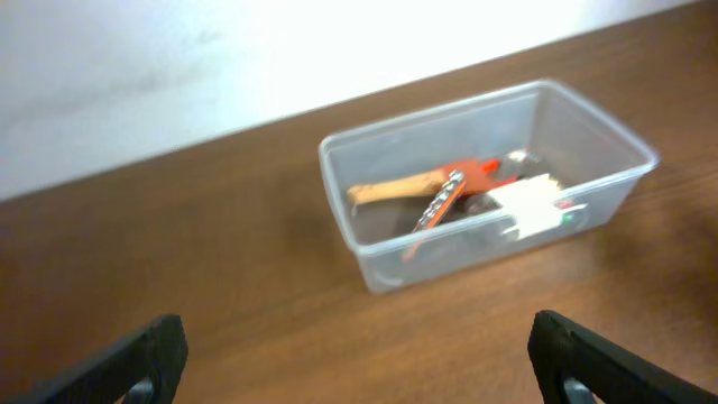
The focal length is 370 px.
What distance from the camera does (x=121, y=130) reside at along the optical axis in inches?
24.08

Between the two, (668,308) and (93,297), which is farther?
(93,297)

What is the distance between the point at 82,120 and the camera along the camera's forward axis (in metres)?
0.582

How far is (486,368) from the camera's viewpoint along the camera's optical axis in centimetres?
33.4

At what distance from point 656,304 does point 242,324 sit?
422mm

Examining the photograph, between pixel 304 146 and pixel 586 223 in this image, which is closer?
pixel 586 223

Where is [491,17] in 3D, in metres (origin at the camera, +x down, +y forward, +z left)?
(-0.346, 0.675, -0.247)

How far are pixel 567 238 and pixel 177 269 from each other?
476mm

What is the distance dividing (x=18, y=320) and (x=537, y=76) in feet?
2.826

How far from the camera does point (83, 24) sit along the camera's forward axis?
1.649 ft

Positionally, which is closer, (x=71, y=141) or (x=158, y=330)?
(x=158, y=330)

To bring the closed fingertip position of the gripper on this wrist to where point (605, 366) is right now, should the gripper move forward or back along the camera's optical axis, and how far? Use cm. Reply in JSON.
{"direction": "back", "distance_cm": 2.8}

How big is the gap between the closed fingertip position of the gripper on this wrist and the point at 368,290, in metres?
0.319

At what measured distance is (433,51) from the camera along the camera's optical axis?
68.6 cm

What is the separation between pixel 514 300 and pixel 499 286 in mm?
20

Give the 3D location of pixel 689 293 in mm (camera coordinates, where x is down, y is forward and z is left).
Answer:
(89, 355, -325)

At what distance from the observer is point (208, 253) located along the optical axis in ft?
1.565

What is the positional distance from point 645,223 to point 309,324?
0.400 m

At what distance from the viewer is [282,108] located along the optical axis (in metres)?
0.673

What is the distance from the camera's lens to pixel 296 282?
42.8cm

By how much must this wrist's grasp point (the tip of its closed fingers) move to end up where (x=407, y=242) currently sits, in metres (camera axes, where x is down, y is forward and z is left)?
(0.002, 0.232, -0.044)

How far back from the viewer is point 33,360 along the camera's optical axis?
403 mm

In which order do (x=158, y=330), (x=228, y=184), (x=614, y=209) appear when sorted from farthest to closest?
(x=228, y=184)
(x=614, y=209)
(x=158, y=330)

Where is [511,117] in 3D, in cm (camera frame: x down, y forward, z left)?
(-11.5, 48.8, -20.4)

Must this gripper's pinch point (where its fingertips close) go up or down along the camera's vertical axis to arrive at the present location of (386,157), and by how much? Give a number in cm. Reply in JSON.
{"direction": "up", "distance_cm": 9.4}

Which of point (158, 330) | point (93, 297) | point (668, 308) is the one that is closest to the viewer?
point (158, 330)
